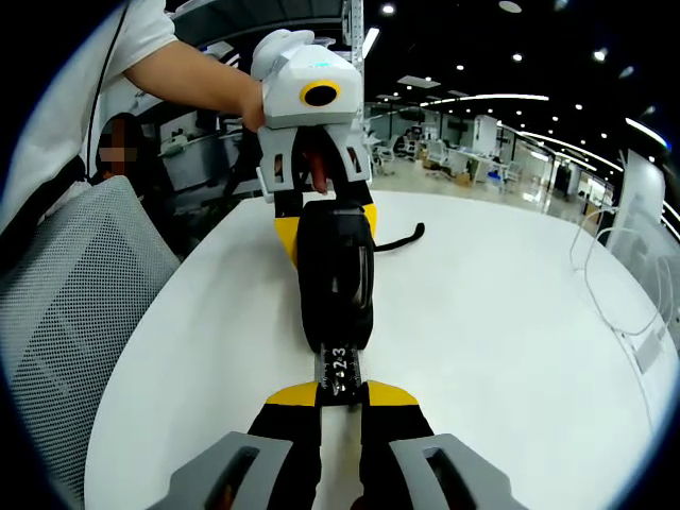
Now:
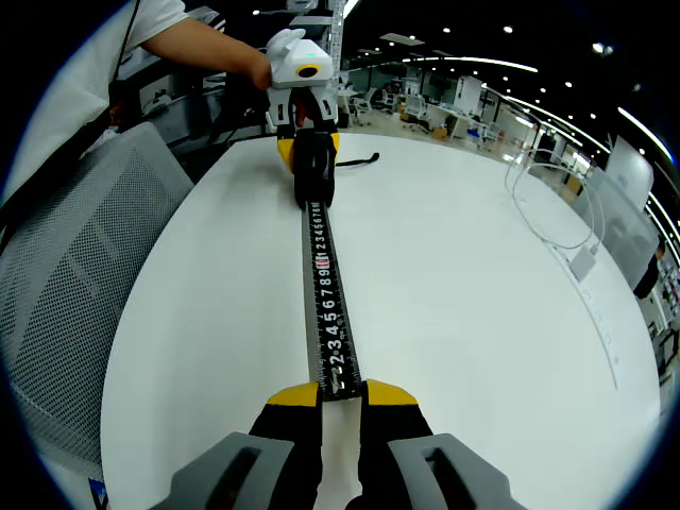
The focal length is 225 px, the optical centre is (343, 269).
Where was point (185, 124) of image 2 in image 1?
[202, 169]
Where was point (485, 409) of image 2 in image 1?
out of view
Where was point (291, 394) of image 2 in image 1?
on the gripper
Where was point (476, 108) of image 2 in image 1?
[494, 149]
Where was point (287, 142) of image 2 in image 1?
[289, 224]
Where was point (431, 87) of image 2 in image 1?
[450, 131]
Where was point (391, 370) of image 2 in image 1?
out of view
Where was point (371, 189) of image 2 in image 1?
[420, 295]
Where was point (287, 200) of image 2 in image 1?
[291, 317]
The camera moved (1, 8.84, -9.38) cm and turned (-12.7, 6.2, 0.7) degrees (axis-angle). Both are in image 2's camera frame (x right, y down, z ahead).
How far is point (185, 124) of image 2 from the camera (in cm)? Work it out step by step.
Same point in image 1: (202, 169)
Lens distortion: too large to triangulate
Estimated depth ≈ 81.9 cm
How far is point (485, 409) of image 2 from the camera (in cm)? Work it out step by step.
Same point in image 1: out of view, so can't triangulate
Estimated depth ≈ 11.5 cm
